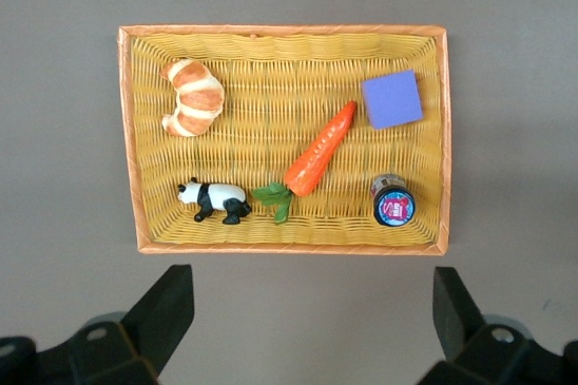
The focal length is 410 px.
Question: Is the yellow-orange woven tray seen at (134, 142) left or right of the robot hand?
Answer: It's left for the yellow-orange woven tray seen at (134, 142).

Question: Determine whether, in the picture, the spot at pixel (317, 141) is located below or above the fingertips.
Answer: The spot at pixel (317, 141) appears above the fingertips in the picture.

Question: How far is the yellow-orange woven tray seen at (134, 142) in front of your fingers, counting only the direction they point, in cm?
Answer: Around 34.5 centimeters to go.

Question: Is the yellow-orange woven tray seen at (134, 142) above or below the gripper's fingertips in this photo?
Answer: In the photo, the yellow-orange woven tray seen at (134, 142) is above the gripper's fingertips.

